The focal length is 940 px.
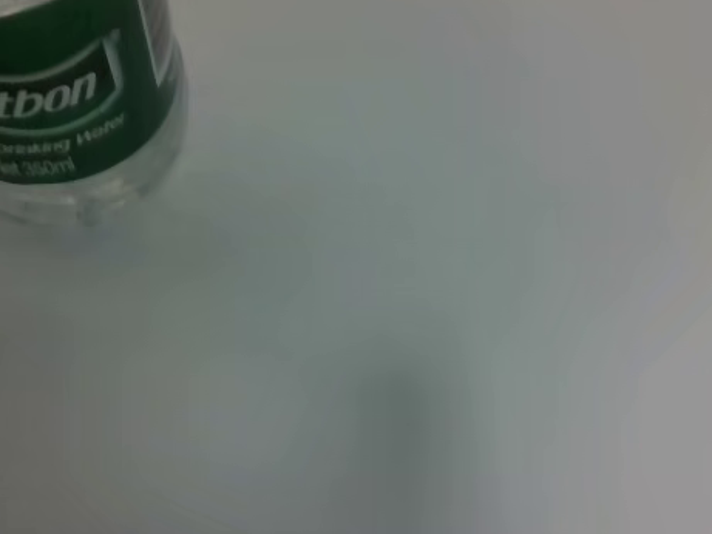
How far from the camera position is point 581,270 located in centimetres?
22.3

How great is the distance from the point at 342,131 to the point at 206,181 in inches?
1.44

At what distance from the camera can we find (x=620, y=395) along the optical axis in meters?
0.21

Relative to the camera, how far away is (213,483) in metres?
0.19

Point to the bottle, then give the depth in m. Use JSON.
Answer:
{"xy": [30, 53], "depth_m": 0.155}

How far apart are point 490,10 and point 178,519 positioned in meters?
0.16

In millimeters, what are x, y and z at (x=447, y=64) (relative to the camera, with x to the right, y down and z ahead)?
(24, -54, 248)

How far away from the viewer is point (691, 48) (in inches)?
10.27

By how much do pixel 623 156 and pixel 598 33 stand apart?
1.61 inches

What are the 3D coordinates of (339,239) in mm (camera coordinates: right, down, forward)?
(-4, -6, 219)

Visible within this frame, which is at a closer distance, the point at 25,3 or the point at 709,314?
the point at 25,3

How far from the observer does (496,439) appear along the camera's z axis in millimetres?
201

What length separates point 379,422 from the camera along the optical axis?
0.654 ft

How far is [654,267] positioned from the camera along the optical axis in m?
0.23

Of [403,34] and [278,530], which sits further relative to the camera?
[403,34]

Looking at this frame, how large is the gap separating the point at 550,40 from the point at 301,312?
0.11 metres

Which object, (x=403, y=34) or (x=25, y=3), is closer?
(x=25, y=3)

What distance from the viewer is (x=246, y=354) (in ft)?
0.67
